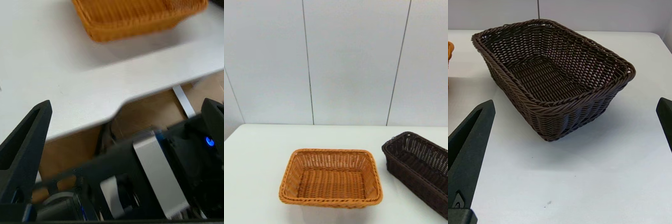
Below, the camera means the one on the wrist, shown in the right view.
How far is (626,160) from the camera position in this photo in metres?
0.313

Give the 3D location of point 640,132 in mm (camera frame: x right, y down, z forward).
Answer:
(133, 34, 353)

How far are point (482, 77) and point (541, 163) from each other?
266 millimetres

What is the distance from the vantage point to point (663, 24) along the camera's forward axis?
633mm

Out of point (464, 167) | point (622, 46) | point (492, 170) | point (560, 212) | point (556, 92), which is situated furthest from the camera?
point (622, 46)

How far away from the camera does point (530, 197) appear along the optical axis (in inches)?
10.69

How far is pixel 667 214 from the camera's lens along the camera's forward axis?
0.842 ft

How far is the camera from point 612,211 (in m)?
0.259

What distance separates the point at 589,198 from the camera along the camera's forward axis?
27.1 cm

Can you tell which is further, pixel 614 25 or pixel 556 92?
pixel 614 25

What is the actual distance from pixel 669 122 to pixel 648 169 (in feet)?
0.724

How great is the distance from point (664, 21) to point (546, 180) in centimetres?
58.9

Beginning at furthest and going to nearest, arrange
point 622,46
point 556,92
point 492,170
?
point 622,46, point 556,92, point 492,170

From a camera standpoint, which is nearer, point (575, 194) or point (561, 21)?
point (575, 194)

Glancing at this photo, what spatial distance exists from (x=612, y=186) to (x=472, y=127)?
0.771 feet

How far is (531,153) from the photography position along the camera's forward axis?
1.057 ft

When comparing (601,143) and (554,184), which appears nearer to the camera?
(554,184)

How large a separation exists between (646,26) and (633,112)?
1.238 feet

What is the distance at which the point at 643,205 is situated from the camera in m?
0.265

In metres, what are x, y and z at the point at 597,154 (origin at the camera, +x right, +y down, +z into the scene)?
(0.056, 0.064, 0.321)

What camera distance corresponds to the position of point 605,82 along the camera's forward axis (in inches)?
15.13

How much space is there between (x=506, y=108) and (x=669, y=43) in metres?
0.517

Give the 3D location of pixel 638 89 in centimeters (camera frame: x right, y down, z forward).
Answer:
(16.2, -4.6, 43.9)
